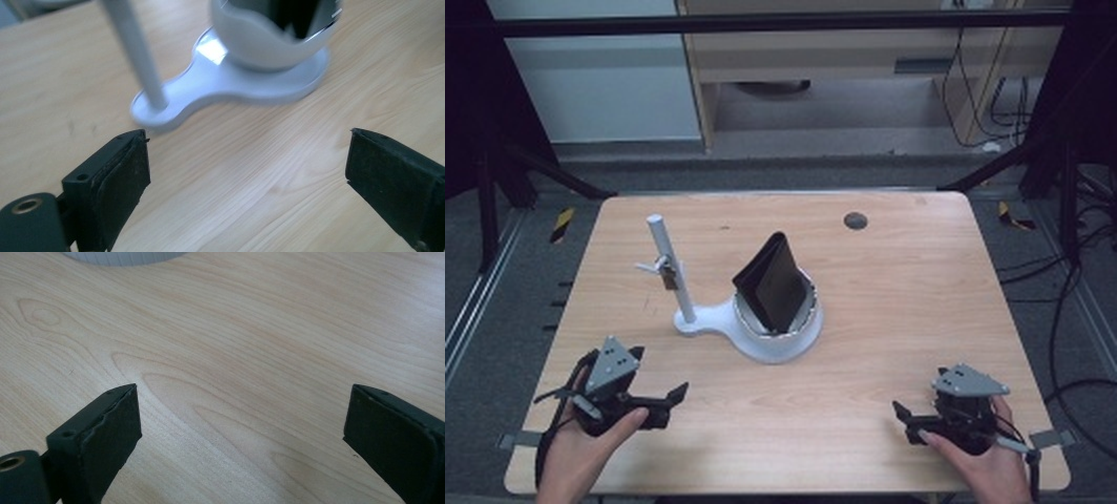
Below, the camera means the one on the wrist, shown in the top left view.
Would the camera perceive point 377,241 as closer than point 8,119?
Yes

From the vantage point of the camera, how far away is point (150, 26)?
35.7cm

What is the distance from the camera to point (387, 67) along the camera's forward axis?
283 millimetres

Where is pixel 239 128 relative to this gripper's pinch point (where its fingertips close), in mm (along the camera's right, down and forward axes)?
(7, -5, 120)

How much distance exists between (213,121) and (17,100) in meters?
0.24

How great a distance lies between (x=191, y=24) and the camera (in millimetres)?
355

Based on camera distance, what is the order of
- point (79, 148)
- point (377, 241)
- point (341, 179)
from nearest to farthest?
point (377, 241)
point (341, 179)
point (79, 148)

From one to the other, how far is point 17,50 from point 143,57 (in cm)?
27.5

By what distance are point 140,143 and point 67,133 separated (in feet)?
0.65

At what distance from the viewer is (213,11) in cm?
22.7

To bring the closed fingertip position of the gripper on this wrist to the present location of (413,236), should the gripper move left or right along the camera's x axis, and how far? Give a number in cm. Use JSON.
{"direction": "right", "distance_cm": 4.7}

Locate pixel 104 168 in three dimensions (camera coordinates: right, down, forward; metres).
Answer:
(-0.035, 0.012, 0.067)

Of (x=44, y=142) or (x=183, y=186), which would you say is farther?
(x=44, y=142)

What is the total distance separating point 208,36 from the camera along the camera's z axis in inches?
12.25

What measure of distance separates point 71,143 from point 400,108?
347mm

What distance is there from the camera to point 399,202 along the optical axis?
7.2 centimetres

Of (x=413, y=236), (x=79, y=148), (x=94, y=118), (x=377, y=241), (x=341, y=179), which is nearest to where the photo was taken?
(x=413, y=236)

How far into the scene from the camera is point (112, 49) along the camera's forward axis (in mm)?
325

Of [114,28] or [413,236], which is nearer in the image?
[413,236]

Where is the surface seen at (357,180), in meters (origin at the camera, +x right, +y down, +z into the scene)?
(0.053, 0.021, 0.090)

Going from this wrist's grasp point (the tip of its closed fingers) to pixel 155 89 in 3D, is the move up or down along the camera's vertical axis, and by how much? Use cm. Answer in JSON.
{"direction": "up", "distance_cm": 4.2}

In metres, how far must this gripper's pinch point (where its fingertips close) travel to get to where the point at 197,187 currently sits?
0.10

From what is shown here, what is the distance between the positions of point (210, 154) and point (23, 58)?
31.3cm

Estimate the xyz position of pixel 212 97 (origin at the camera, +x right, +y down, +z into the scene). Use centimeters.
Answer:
(-1.1, -3.2, 24.9)

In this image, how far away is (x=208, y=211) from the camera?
18.5cm

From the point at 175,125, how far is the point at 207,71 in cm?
7.9

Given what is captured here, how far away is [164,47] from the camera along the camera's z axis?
0.32m
